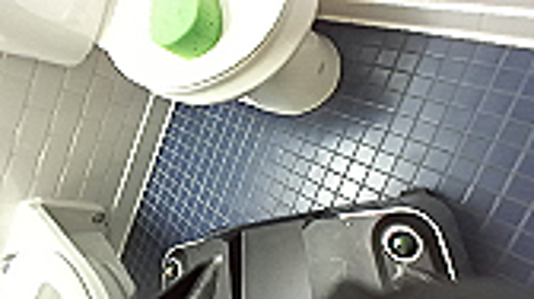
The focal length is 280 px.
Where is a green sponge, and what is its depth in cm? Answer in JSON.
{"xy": [185, 20], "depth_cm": 42.2}
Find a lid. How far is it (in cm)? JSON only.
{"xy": [163, 71], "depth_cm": 53.9}
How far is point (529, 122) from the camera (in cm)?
60.1
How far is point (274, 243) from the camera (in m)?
0.63
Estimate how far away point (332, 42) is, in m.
0.86
